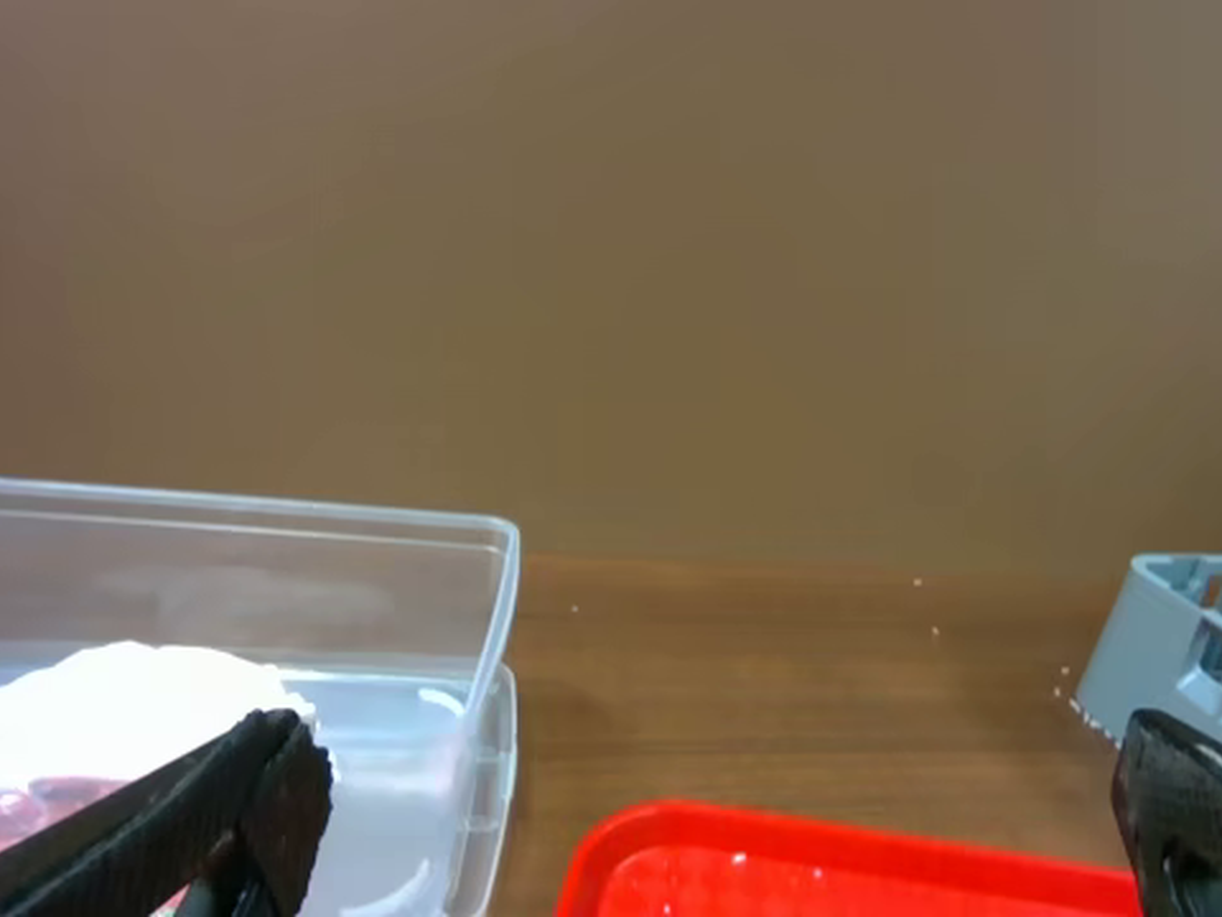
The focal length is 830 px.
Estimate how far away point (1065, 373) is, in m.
0.663
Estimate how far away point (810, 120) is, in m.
0.565
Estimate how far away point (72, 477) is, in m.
0.570
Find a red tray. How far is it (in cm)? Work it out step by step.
Location: (678, 857)
Endpoints: (574, 859), (1047, 859)
Span in the image = 1047 - 574 = 473 px
Physical span ~ 21.5 cm
Distance from the camera = focal length * physical span / span in the image = 830 * 21.5 / 473 = 37.7 cm
